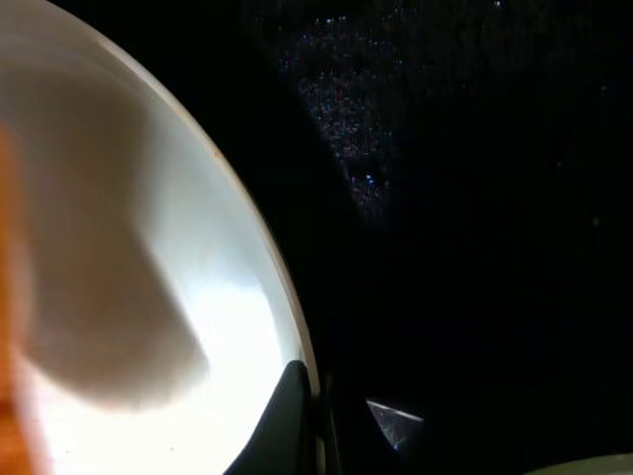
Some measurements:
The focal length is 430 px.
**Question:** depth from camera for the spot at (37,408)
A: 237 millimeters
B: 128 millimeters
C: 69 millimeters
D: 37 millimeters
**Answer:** B

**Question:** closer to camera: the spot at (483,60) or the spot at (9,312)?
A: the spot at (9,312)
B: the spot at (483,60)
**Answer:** B

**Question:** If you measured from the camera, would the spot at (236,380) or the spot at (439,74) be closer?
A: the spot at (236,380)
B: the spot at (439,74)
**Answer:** B

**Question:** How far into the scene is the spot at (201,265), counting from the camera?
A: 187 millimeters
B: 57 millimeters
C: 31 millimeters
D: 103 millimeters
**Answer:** D

